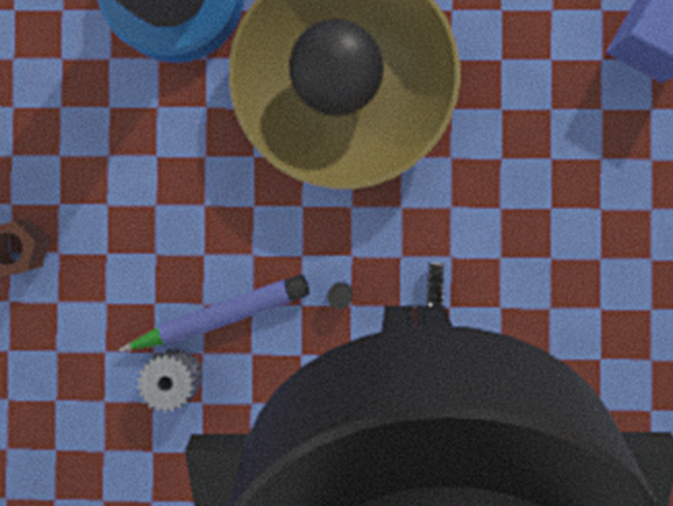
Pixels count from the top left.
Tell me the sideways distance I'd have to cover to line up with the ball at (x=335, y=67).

0.036 metres left, approximately.

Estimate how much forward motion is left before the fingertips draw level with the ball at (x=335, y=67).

0.165 metres forward.

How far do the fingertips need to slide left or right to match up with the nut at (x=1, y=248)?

Roughly 0.256 metres left.

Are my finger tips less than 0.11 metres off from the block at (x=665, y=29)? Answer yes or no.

no

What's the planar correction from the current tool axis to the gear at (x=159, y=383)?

The offset is 0.148 metres left and 0.134 metres down.

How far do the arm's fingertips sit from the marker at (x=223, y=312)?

roughly 0.210 metres

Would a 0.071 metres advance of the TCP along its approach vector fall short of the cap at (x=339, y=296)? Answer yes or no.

yes

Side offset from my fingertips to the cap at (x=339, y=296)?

0.036 metres left, approximately.

